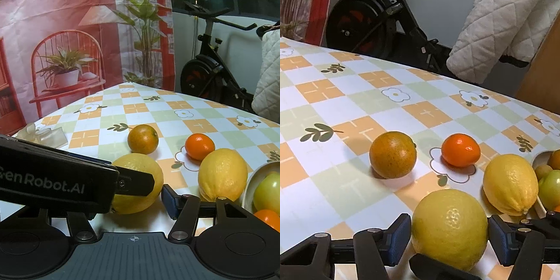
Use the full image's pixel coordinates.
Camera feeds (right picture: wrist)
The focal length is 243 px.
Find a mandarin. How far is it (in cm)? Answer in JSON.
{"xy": [460, 149], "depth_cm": 25.9}
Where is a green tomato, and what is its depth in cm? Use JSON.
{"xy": [556, 190], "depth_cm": 25.3}
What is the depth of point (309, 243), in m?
0.085
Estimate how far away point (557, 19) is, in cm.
55.6
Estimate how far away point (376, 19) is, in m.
0.993
